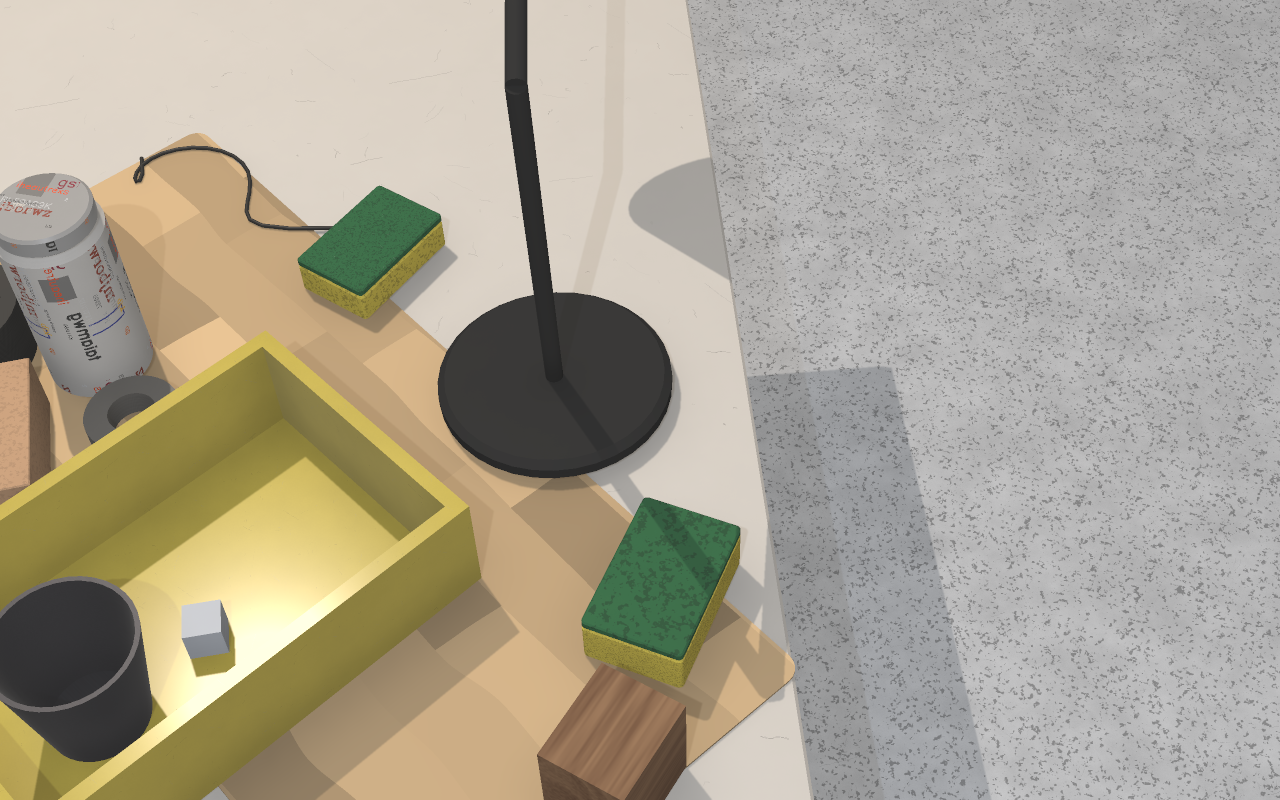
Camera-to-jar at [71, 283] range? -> about 107.0 cm
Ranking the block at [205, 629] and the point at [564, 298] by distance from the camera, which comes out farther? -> the point at [564, 298]
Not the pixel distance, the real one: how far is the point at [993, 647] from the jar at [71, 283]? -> about 108.6 cm
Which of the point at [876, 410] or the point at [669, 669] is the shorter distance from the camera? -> the point at [669, 669]
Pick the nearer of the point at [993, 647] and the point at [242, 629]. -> the point at [242, 629]
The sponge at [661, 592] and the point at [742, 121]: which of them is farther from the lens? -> the point at [742, 121]
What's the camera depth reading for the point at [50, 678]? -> about 99.0 cm
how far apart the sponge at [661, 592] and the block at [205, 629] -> about 27.1 cm
